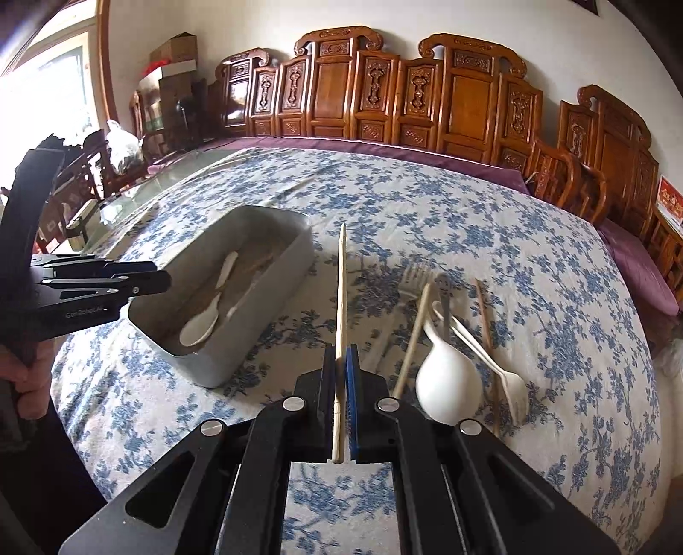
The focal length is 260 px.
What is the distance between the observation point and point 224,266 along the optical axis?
0.998 ft

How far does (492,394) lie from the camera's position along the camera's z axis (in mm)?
189

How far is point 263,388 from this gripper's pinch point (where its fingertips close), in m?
0.110

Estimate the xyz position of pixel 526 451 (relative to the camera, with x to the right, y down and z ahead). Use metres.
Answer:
(0.156, 0.136, 0.145)

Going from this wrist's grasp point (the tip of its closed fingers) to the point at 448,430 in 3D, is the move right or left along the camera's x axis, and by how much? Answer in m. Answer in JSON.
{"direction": "right", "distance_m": 0.033}

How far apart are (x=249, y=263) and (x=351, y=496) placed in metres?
0.275

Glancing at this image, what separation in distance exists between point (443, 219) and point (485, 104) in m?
0.981

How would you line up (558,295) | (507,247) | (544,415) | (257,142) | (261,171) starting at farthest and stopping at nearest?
(257,142) > (261,171) > (507,247) > (558,295) > (544,415)

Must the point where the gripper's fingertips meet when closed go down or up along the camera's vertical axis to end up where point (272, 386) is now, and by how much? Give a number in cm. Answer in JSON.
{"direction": "down", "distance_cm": 4.6}

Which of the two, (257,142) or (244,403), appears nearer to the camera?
(244,403)

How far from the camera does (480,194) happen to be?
1.542ft

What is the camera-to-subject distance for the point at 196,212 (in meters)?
0.436

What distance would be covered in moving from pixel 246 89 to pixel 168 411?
184.6cm

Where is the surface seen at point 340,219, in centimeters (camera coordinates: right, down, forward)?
(0.0, -10.4, 38.9)

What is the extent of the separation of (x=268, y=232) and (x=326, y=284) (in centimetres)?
11.5

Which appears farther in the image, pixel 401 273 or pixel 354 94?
pixel 354 94

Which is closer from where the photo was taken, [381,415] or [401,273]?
[381,415]

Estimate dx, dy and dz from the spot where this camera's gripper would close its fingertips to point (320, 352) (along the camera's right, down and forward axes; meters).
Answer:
(-0.018, 0.021, 0.100)

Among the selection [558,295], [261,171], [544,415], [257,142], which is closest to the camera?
[544,415]

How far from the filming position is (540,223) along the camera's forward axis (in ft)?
1.308

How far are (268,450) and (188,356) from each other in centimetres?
13.8

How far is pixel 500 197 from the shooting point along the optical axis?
46.7 centimetres

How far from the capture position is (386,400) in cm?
8.1

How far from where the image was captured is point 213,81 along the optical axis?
4.316 feet

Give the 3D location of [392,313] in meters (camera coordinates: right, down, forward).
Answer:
(0.053, 0.025, 0.259)

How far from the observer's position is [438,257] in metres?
0.320

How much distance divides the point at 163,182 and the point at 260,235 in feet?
1.866
